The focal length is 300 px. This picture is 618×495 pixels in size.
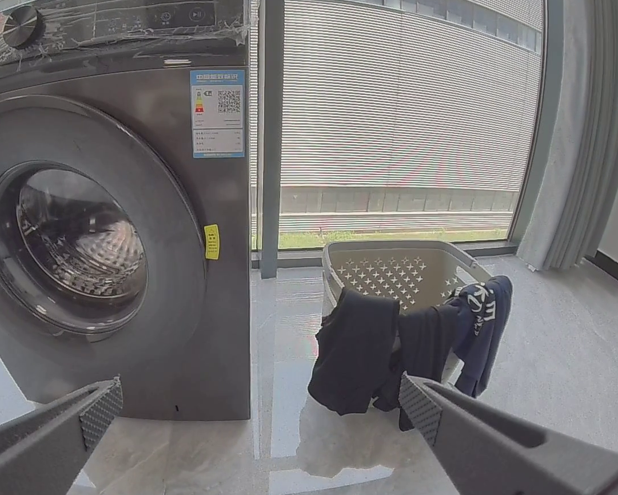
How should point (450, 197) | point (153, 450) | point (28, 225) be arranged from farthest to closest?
point (450, 197), point (153, 450), point (28, 225)

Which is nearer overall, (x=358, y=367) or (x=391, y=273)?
(x=358, y=367)

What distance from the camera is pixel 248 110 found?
34.2 centimetres

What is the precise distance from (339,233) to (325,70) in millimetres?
710

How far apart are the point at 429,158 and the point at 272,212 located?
79.6 centimetres

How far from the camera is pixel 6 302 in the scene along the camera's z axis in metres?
0.360

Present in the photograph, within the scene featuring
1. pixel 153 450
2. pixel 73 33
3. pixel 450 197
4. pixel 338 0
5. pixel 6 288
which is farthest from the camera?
pixel 450 197

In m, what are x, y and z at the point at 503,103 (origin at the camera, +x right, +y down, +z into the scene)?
(1.009, -0.699, 1.301)

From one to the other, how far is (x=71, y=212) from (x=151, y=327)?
23.8cm

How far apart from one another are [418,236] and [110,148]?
4.823ft

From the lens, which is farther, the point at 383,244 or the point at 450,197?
the point at 450,197

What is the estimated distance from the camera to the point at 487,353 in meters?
0.593

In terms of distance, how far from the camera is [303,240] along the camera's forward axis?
1.369 metres

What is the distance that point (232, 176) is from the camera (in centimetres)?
37.2

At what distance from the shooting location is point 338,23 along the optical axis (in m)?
0.978

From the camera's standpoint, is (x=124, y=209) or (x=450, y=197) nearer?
(x=124, y=209)

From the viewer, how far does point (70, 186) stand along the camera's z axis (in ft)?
1.165

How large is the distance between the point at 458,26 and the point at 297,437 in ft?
5.336

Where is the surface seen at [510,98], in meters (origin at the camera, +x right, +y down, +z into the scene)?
(1.060, -0.733, 1.295)

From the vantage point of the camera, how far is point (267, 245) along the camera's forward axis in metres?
1.145

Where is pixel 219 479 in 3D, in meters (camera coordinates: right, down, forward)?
(-0.163, 0.482, 0.504)

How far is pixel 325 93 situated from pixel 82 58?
98.4cm

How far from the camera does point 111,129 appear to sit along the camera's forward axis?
274 millimetres
